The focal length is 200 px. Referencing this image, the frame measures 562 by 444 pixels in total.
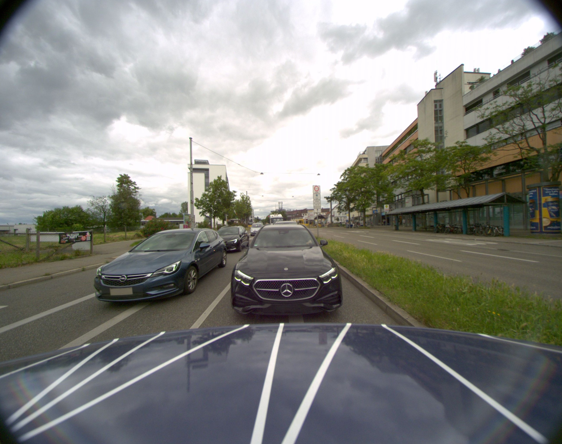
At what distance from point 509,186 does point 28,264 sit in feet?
135

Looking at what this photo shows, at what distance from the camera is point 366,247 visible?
12716 millimetres

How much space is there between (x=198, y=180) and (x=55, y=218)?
41.8m

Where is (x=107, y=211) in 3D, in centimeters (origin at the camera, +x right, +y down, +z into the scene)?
(-3873, -237, 4453)

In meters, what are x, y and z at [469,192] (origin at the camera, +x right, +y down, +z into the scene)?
(27.15, -4.24, 28.41)

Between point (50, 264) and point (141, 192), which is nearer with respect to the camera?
point (50, 264)

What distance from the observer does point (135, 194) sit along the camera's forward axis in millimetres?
54336

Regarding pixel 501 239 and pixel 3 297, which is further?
pixel 501 239

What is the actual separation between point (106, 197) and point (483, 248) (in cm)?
6253

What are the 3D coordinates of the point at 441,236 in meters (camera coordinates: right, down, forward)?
(16.16, 1.46, 19.83)

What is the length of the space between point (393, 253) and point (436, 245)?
6.16 m

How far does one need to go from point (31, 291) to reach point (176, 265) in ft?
16.2

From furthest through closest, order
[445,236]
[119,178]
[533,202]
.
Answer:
[119,178] > [445,236] > [533,202]

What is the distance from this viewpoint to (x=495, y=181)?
987 inches

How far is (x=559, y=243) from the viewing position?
12.7 metres

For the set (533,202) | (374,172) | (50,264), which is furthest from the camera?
(374,172)

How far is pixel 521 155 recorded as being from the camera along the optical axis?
18.7 metres

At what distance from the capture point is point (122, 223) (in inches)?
1872

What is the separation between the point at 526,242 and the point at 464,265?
1136cm

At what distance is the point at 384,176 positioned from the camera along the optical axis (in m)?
36.4

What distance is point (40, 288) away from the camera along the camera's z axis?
579 centimetres

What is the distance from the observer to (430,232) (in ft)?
80.0

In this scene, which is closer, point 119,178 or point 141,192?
point 119,178
